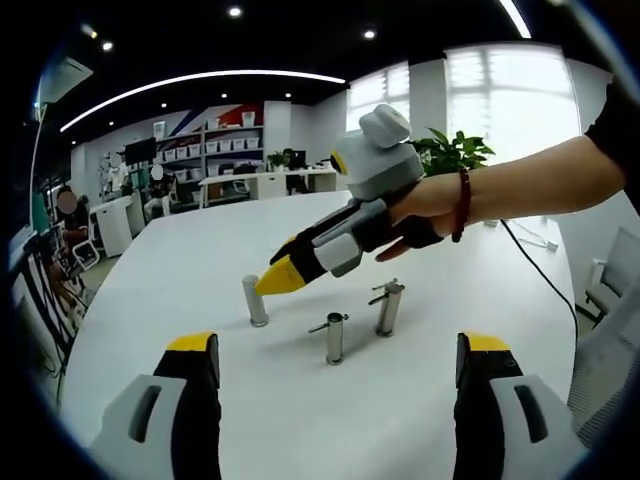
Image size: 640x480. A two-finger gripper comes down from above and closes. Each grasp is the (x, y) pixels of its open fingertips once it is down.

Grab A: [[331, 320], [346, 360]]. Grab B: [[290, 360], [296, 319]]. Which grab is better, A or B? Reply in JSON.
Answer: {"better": "A", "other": "misses"}

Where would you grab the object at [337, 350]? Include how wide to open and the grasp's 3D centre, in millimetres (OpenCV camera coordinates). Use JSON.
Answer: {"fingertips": [[297, 349], [363, 330]], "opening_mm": 68, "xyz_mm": [-1, 91, 185]}

